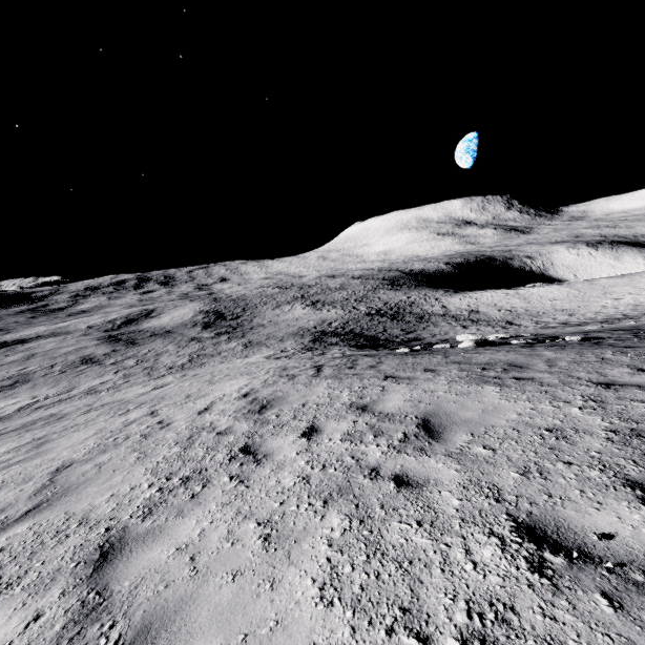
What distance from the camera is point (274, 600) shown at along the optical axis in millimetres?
2429

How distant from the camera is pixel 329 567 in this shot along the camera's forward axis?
8.57 feet

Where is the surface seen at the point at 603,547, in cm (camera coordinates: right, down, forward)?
(189, 152, 227)

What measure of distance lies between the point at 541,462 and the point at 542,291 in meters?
51.6

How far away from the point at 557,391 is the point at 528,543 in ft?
12.0

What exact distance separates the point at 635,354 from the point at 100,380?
31767mm

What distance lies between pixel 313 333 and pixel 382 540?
1452 inches

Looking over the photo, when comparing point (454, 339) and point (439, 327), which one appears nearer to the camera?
point (454, 339)

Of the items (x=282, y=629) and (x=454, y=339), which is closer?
(x=282, y=629)

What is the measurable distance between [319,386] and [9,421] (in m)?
18.2

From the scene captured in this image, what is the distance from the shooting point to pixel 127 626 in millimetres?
2495

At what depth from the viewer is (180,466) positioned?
5.33 metres

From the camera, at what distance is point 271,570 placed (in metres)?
2.72

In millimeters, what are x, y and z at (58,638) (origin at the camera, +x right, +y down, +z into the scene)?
(-1962, 2345, 2544)

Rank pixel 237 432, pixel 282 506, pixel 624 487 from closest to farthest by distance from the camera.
1. pixel 624 487
2. pixel 282 506
3. pixel 237 432

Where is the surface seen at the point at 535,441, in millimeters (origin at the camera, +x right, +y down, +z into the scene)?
(2426, 1362, 3840)

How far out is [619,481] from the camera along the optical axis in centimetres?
291

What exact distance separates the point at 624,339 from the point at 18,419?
2585cm

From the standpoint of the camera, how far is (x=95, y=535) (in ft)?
12.8

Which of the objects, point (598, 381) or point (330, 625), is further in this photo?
point (598, 381)

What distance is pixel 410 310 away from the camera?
50.4 m

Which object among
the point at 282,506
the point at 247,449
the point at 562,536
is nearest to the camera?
the point at 562,536

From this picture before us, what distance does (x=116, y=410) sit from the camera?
41.7ft
